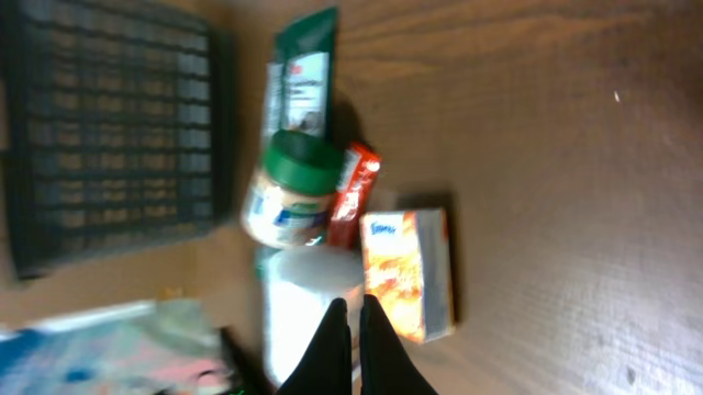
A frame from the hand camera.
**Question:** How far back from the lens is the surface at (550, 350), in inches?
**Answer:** 6.5 inches.

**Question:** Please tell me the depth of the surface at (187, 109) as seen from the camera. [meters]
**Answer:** 0.515 meters.

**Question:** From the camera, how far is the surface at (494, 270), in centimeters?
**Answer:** 18.8 centimeters.

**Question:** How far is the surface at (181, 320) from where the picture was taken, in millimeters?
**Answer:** 996 millimeters.

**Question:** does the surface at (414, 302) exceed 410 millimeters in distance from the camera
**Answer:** No.

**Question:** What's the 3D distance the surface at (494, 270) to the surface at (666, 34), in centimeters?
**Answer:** 12.0 centimeters.

